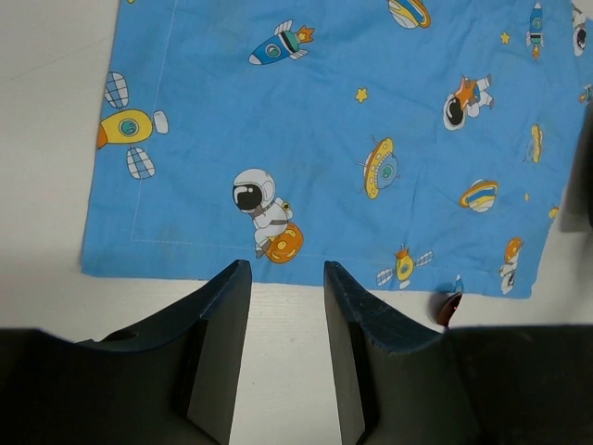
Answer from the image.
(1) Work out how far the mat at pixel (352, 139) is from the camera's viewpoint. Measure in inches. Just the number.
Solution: 12.4
